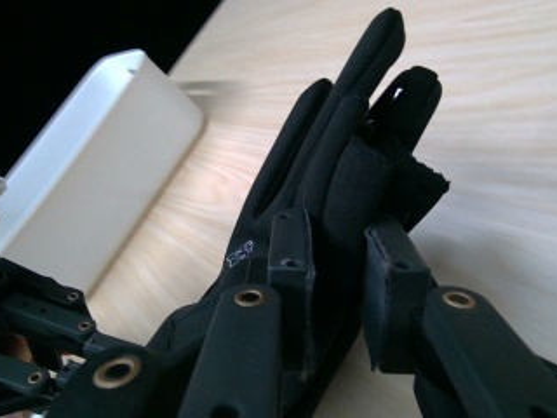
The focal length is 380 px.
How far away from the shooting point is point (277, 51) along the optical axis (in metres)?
0.422

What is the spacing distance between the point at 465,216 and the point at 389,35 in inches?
4.80

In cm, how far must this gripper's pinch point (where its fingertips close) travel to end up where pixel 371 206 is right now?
2.5

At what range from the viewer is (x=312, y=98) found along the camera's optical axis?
124mm

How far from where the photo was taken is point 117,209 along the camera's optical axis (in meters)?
0.387

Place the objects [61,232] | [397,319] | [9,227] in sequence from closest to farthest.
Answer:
[397,319], [61,232], [9,227]

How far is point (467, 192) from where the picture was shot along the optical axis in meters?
0.194

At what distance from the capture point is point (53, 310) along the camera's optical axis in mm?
197

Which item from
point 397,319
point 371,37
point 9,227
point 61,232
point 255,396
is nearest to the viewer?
point 255,396

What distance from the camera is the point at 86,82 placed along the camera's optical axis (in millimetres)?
509

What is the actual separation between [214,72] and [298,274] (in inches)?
19.16

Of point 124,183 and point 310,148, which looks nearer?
point 310,148

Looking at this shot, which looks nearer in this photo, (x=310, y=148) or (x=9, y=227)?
(x=310, y=148)

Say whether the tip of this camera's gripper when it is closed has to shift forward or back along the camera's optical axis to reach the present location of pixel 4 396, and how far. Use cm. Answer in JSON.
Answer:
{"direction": "forward", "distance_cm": 5.1}

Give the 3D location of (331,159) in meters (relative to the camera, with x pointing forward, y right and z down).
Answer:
(0.095, 0.013, -0.013)

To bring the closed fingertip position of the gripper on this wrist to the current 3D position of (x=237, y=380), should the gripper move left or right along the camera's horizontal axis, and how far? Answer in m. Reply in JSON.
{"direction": "left", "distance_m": 0.019}

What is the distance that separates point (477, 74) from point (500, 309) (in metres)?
0.148

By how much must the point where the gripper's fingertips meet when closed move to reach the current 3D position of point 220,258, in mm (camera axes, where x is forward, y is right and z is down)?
(185, -58, 32)

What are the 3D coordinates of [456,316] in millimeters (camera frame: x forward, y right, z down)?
(62, 30, 18)

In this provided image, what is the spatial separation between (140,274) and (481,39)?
13.30 inches

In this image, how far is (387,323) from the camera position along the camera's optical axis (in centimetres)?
7.2

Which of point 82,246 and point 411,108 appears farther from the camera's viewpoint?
point 82,246

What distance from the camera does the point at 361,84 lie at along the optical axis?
10.0 centimetres

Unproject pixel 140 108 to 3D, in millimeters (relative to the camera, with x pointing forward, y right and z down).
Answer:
(373, -134, -97)

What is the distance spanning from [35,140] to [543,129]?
3.818ft

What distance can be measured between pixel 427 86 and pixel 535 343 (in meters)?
0.110

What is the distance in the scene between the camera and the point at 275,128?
0.341 meters
